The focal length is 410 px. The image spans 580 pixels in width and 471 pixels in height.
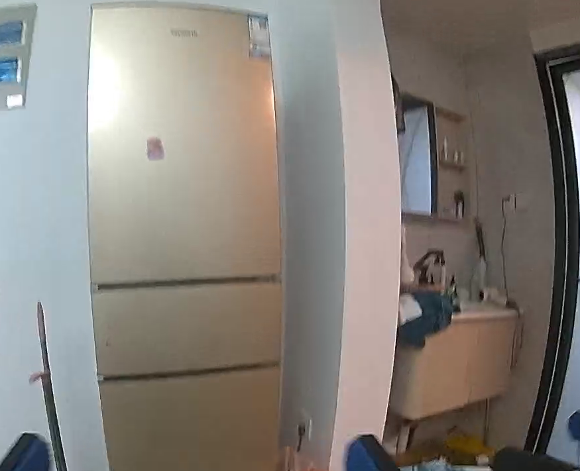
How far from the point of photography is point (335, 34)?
1357 mm

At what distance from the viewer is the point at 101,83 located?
95.9cm

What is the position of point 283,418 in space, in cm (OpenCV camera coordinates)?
(-0.9, 80.6, 169.0)

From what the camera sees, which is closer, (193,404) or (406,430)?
(193,404)

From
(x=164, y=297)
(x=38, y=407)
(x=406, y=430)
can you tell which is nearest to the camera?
(x=164, y=297)

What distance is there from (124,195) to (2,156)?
2.423 ft

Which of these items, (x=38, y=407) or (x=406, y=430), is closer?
(x=38, y=407)

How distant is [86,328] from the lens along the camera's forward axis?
137.2 centimetres

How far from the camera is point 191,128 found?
3.467ft

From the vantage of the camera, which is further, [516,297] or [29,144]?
[516,297]

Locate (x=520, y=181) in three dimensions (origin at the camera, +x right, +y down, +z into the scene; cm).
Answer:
(126.2, -35.6, 196.4)

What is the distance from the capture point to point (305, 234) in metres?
1.587

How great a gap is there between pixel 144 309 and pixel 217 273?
0.218m

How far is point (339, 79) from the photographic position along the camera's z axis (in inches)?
53.31

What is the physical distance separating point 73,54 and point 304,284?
1321 millimetres

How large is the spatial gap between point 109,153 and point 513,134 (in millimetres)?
2034

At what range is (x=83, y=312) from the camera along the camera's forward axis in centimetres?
137.2

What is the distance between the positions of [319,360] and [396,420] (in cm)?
77.4

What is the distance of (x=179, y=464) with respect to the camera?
3.312 ft

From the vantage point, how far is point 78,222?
137.8 centimetres

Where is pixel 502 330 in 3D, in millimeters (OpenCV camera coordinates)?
(1006, 369, 1676)

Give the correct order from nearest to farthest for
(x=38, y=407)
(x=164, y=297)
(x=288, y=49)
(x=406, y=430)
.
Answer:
1. (x=164, y=297)
2. (x=38, y=407)
3. (x=288, y=49)
4. (x=406, y=430)

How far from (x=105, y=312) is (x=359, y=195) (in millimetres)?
882
